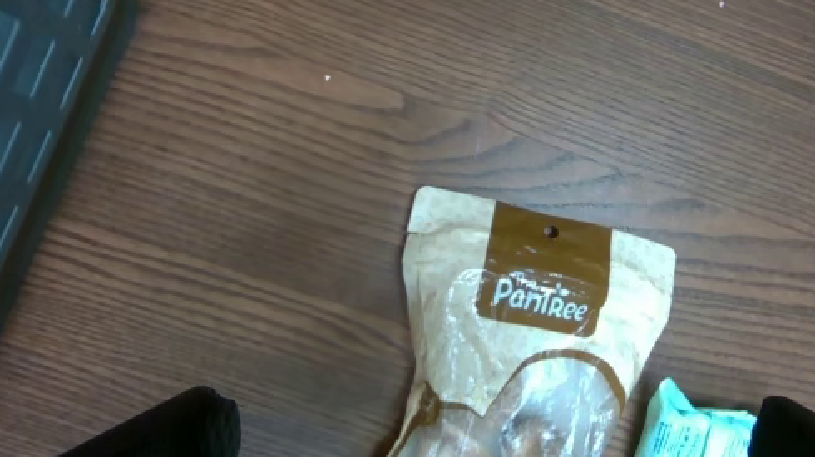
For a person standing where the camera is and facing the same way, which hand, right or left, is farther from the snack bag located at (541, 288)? left
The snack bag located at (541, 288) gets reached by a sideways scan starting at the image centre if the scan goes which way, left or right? right
